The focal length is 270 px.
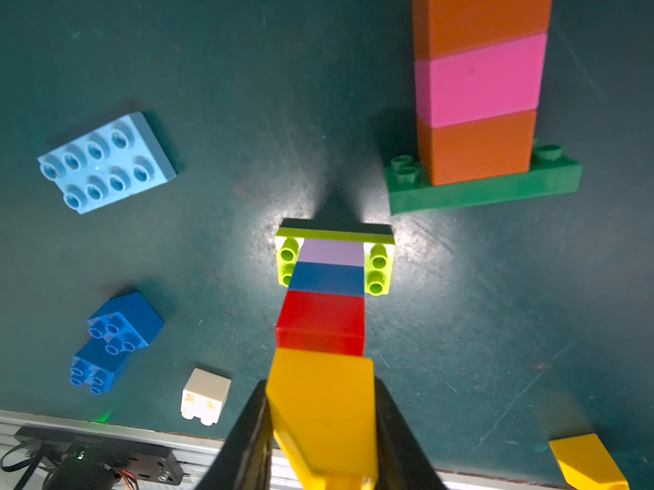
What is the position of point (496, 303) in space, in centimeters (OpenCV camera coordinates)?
(9.8, 3.2, 16.7)

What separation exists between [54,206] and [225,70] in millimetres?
144

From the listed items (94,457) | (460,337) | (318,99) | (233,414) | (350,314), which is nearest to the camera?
(350,314)

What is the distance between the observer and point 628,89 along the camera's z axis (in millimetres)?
111

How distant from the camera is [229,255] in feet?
0.55

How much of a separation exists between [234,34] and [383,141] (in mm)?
77

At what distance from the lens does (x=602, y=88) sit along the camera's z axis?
0.367ft

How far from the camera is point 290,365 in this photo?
0.284 ft

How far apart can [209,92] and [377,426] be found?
0.14m

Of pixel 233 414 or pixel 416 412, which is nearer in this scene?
pixel 416 412

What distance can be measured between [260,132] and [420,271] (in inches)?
4.38

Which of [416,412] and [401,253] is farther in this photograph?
[416,412]

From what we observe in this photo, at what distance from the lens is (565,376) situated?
0.19 m

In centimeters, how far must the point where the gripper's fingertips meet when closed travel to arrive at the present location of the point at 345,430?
2.3

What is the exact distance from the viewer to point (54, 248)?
7.12 inches

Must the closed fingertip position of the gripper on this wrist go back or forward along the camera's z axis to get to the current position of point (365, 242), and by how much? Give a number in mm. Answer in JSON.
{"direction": "forward", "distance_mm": 31}

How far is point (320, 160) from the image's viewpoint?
13.5 centimetres

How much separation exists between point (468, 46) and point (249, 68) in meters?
0.09

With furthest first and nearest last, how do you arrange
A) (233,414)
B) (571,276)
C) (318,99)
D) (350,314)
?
(233,414) → (571,276) → (318,99) → (350,314)

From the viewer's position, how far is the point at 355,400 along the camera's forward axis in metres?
0.08

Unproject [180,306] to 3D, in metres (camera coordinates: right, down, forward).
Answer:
(-0.107, 0.041, 0.194)

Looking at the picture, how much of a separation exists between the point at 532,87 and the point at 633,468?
1.023 ft

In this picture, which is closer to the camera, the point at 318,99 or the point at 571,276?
the point at 318,99

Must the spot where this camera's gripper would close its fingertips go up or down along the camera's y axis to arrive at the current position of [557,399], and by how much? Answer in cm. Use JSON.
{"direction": "down", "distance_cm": 5.1}

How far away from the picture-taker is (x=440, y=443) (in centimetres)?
24.4

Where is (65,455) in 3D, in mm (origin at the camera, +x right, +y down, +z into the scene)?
(-304, 227, 306)

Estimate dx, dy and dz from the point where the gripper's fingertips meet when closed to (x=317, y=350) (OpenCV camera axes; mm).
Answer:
(1, -17, -5)
